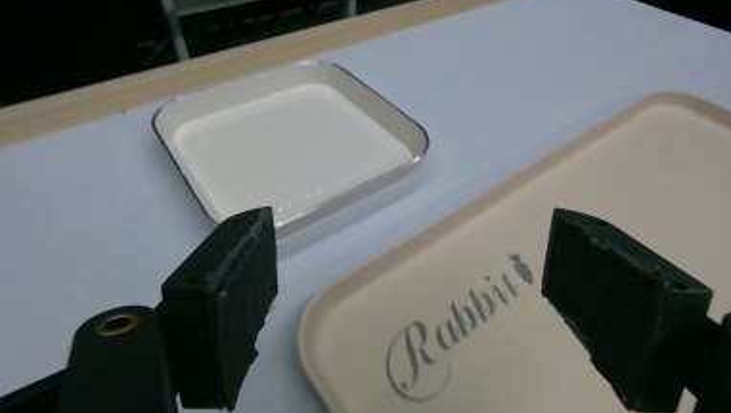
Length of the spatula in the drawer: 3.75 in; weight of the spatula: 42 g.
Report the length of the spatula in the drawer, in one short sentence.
The spatula in the drawer is 3.75 in long.

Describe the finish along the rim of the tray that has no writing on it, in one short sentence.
The rim has a thin, dark, shiny edge.

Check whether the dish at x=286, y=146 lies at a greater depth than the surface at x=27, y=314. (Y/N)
Y.

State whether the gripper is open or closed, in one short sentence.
The gripper is open.

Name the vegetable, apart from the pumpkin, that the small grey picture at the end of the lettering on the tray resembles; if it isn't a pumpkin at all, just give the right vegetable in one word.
Carrot

